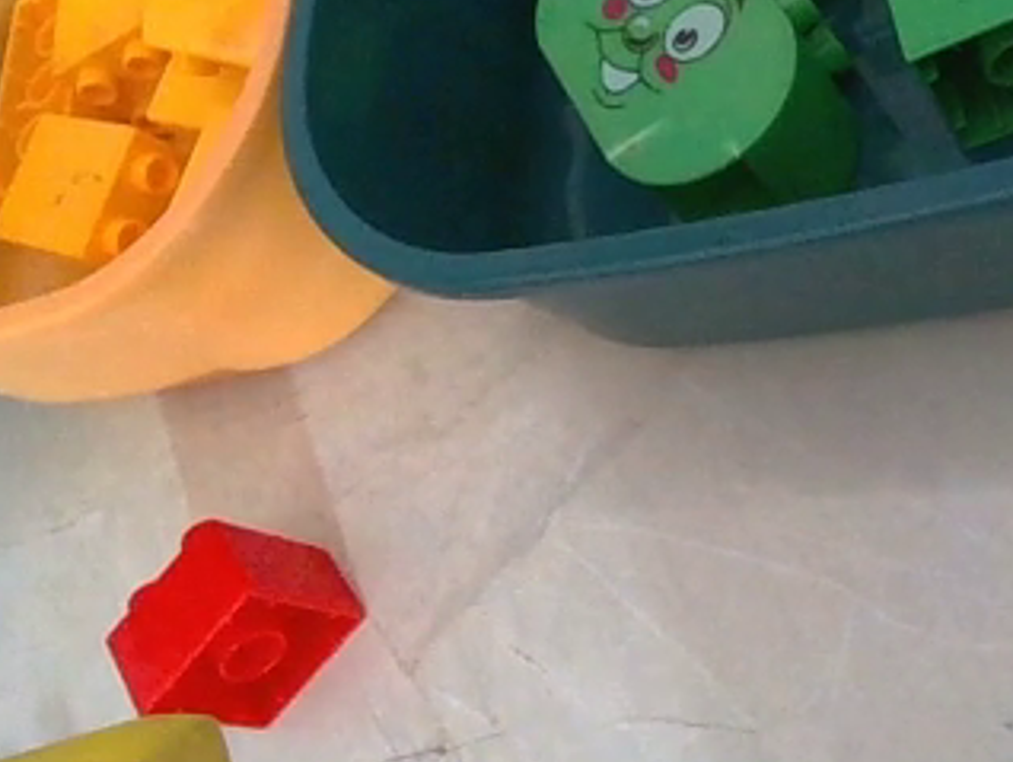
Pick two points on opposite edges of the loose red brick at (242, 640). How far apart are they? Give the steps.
True span ~ 3.5 cm
Opposite edges: (165, 570), (297, 690)
Apparent span = sqrt((297 - 165)**2 + (690 - 570)**2) = 178 px
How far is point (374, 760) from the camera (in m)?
0.23
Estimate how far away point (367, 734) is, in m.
0.23
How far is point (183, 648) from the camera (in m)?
0.22
